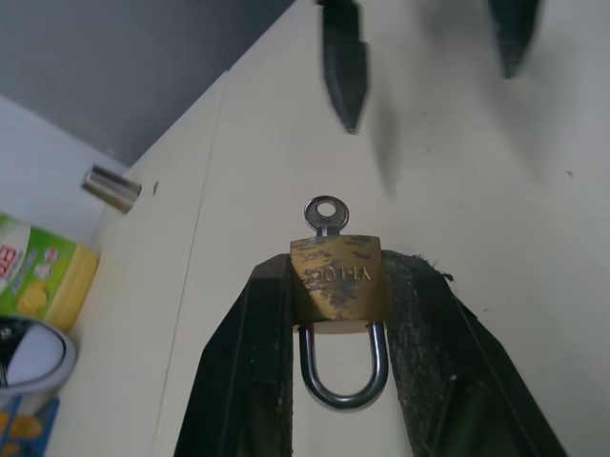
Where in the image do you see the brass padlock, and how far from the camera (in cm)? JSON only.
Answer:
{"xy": [338, 279], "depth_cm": 8.8}

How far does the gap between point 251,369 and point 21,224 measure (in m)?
0.607

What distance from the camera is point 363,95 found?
160 mm

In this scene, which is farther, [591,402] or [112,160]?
[112,160]

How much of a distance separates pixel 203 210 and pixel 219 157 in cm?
7.2

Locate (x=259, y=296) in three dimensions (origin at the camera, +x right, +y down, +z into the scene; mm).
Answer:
(-9, 13, 75)

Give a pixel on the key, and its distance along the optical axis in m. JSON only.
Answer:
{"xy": [326, 214], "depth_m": 0.107}

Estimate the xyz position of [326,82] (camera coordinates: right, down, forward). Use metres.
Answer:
(0.010, -0.065, 0.162)

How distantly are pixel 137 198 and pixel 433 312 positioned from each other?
24.45 inches

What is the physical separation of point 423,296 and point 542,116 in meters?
0.141

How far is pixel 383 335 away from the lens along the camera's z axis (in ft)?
0.287

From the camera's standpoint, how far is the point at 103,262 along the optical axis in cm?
58.6

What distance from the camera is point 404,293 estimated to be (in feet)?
0.253

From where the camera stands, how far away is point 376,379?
8.3 cm

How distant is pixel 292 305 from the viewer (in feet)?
0.290

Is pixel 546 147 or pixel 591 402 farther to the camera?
pixel 546 147

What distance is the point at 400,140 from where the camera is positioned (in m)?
0.221

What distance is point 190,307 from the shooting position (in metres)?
0.324

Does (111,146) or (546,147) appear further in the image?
(111,146)
